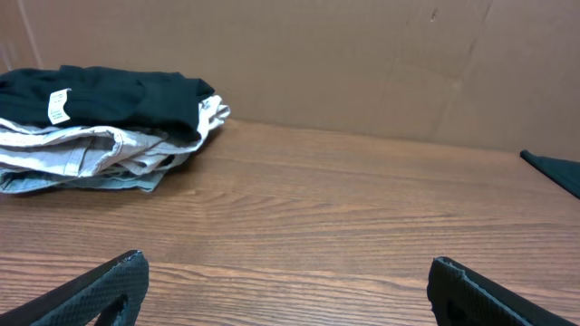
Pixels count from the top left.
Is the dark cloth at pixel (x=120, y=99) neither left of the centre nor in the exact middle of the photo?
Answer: no
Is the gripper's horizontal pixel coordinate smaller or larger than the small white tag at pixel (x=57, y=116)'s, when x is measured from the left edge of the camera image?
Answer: larger
